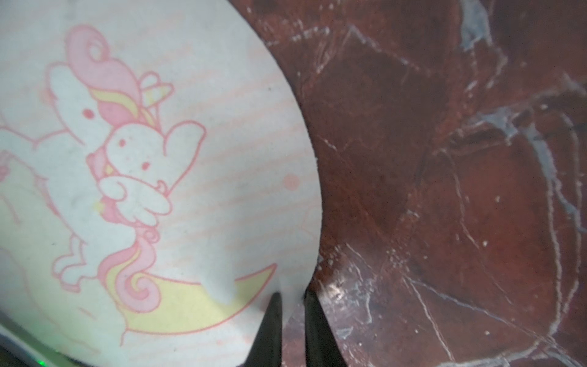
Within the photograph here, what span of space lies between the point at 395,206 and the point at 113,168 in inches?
4.51

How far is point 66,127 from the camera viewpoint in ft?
0.26

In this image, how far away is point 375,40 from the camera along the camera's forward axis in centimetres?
6.8

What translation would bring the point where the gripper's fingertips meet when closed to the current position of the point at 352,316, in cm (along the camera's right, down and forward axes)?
(2.8, 0.9, 0.2)

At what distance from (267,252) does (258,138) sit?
0.04 metres

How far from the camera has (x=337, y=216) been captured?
85 millimetres

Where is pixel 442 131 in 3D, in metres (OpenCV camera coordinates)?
(0.054, -0.017, 0.073)

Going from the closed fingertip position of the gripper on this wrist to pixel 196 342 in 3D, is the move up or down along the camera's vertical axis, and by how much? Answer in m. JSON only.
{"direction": "down", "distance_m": 0.027}

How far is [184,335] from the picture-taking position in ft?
0.34

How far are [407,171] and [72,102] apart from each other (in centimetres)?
12.9

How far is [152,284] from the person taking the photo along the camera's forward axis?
9.8 centimetres

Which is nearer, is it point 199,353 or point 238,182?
point 238,182

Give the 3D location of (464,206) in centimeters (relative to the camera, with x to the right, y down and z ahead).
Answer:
(6.7, 0.9, 8.0)

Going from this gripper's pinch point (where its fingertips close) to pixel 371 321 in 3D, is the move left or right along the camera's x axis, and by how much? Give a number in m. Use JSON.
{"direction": "right", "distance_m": 0.037}

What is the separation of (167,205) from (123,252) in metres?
0.03

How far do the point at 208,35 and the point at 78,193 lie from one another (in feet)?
0.27

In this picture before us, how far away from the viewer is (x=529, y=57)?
66 millimetres

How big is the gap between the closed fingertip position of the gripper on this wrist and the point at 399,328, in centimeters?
5.3

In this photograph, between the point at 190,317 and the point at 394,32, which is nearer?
the point at 394,32

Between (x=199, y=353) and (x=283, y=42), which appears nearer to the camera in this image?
(x=283, y=42)

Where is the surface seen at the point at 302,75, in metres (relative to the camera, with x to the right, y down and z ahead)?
(0.004, -0.035, 0.072)

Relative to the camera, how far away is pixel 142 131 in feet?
0.26

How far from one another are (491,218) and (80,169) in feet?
0.55

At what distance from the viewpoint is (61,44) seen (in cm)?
7.3

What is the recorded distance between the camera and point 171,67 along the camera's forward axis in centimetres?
7.2
